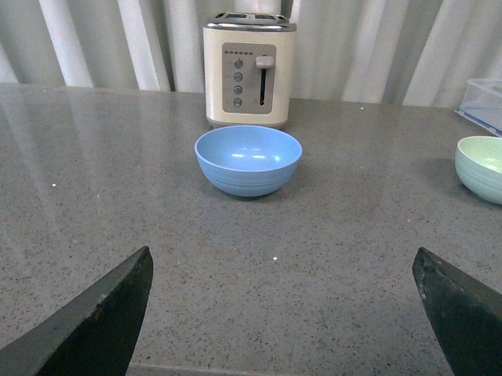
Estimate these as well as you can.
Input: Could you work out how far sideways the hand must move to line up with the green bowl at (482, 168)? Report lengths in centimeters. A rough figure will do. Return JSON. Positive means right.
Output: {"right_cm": 28}
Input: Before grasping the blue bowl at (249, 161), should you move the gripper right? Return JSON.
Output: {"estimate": false}
